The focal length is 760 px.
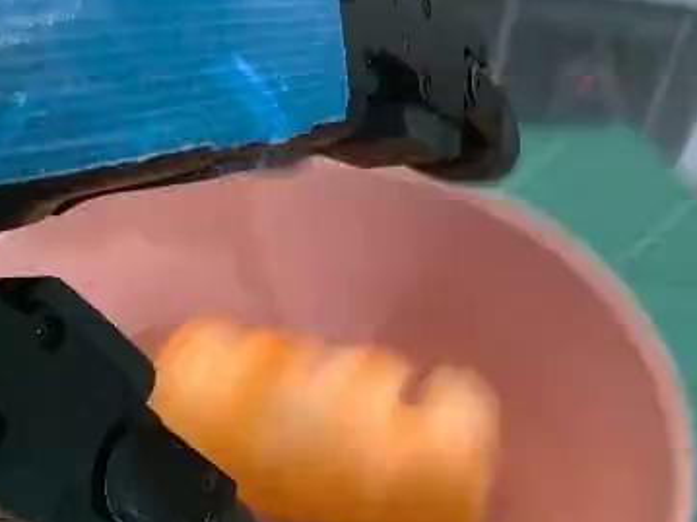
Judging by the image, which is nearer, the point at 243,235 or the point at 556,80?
the point at 243,235

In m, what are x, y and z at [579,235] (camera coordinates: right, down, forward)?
(0.120, -0.013, 0.395)

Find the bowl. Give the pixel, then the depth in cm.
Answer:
(616, 456), 20.8 cm

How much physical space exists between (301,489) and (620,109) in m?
1.224

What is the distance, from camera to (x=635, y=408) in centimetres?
20.6

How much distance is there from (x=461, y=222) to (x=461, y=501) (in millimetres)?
93

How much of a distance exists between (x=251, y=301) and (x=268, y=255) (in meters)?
0.018

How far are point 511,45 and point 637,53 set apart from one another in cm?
21.7

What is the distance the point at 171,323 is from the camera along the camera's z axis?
263 mm

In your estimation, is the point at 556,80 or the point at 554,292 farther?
the point at 556,80

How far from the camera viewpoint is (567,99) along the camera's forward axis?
4.193ft

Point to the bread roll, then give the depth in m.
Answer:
[327, 431], 0.219 m

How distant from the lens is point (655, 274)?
14.81 inches

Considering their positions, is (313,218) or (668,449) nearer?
(668,449)

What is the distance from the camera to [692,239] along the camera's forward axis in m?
0.404

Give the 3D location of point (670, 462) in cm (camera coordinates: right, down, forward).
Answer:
(8.0, 5.0, 18.7)

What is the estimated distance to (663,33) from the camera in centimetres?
121.5

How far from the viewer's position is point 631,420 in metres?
0.207

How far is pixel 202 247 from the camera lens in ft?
0.873
